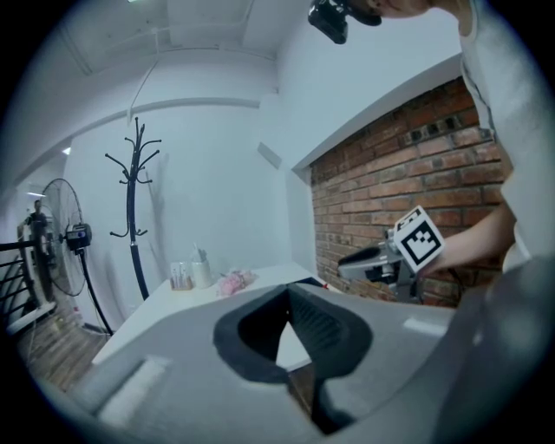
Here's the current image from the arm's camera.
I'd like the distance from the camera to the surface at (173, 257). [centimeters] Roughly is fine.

I'd say 76 centimeters.

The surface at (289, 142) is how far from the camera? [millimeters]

It's about 896 millimeters away.

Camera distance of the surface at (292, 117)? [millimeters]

That's 801 millimeters.

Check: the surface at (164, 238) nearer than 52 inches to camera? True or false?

true

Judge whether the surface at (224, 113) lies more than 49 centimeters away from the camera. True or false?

true

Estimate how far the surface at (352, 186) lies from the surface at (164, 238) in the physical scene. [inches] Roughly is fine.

Just about 48 inches.

